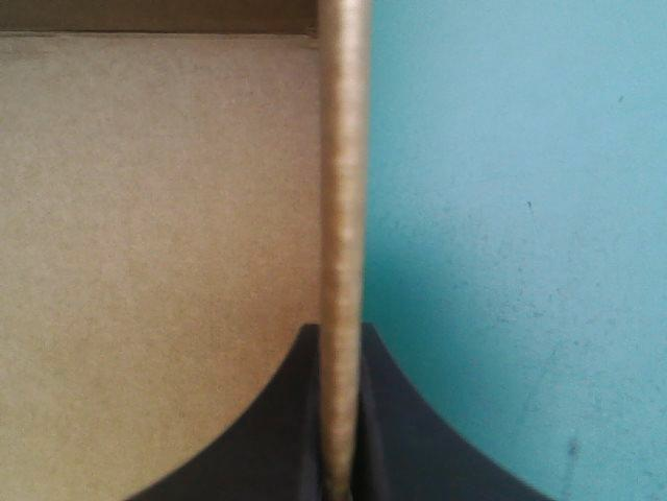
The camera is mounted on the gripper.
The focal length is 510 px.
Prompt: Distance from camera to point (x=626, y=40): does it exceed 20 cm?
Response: yes

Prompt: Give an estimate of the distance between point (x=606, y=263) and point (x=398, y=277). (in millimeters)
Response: Point (x=606, y=263) and point (x=398, y=277) sit about 125 mm from each other.

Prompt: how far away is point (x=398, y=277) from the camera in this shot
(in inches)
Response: In camera coordinates, point (x=398, y=277) has a depth of 13.5 in.

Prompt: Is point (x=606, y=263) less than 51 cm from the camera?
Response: yes

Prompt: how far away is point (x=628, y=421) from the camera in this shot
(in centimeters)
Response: In camera coordinates, point (x=628, y=421) has a depth of 29.3 cm.

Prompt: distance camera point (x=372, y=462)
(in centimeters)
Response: Point (x=372, y=462) sits 6.8 cm from the camera.

